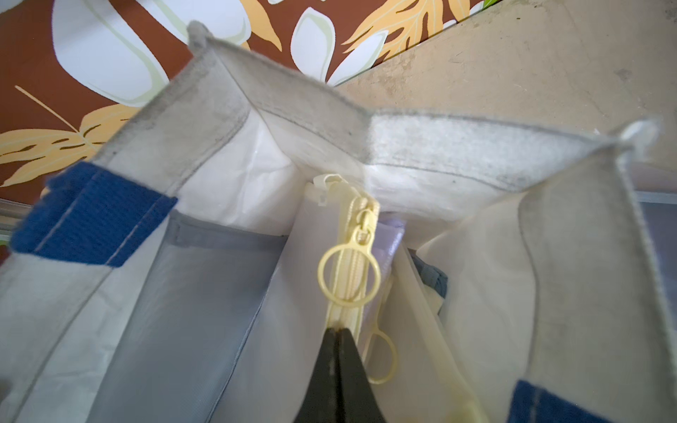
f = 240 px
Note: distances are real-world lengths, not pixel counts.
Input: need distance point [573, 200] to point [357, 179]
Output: The distance is about 7 cm.
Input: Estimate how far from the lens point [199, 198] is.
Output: Its depth is about 12 cm.
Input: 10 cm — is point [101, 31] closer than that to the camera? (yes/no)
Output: No
